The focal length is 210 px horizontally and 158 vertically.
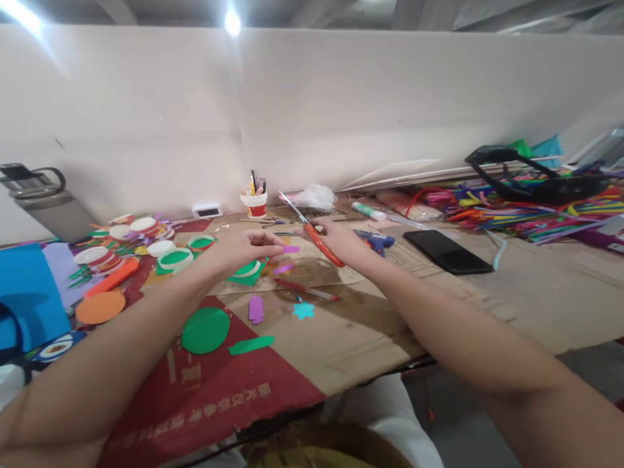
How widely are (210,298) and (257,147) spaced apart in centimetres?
44.5

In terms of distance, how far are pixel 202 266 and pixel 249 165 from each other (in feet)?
1.299

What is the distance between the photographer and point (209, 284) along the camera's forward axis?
230 millimetres

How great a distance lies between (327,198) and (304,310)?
1.277 feet

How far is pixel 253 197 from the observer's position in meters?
0.523

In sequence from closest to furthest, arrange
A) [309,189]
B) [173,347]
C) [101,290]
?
[173,347], [101,290], [309,189]

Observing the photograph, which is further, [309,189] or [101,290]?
[309,189]

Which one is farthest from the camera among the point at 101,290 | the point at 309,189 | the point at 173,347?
the point at 309,189

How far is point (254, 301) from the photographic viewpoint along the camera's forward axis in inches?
12.77

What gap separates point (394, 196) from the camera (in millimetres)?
699

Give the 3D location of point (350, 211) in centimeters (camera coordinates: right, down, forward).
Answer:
(11.0, -8.9, 63.6)

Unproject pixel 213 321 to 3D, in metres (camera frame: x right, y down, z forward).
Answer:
(-0.146, 0.171, 0.288)

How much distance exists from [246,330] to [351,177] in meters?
0.621

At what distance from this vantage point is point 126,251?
424 millimetres

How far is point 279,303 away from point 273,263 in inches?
4.38

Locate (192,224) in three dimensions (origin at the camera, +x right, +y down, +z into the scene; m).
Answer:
(-0.347, -0.036, 0.553)

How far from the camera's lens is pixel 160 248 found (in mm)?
404

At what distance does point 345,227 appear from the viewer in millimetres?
338

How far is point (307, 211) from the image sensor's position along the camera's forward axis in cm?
59.1

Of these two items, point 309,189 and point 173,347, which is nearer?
point 173,347

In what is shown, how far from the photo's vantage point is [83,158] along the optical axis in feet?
1.279

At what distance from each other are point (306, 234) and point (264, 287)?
14.7 centimetres
